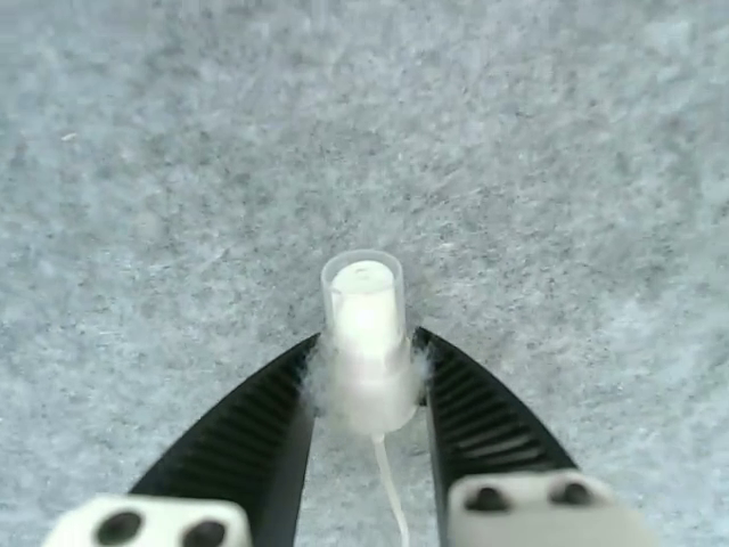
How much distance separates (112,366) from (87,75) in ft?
0.281

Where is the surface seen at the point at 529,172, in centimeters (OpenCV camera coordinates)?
(3.7, -2.2, 11.5)

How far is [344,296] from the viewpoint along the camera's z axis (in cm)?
10.1

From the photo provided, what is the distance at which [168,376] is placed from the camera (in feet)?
0.509

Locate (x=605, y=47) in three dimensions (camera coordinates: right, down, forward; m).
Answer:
(0.046, -0.043, 0.099)

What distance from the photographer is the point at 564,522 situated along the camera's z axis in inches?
2.89

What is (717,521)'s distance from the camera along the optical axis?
0.202 metres

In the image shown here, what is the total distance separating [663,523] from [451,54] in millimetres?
202

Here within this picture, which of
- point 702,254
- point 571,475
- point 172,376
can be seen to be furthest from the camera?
point 172,376

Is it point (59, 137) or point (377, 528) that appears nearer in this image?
point (59, 137)

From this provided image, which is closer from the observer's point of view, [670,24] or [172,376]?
[670,24]

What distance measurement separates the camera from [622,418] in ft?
0.543

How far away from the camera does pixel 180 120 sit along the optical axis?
0.354 feet

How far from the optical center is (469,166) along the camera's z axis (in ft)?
0.374

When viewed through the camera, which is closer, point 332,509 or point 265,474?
point 265,474

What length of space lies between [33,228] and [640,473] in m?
0.204

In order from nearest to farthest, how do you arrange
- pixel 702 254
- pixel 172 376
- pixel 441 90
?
pixel 441 90 < pixel 702 254 < pixel 172 376

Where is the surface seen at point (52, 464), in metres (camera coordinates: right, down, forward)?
(-0.110, 0.068, 0.182)

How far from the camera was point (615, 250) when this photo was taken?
0.127 meters

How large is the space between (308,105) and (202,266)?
0.051 meters

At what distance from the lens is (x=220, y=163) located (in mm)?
114

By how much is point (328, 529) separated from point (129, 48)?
7.25 inches

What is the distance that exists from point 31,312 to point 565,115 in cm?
14.3
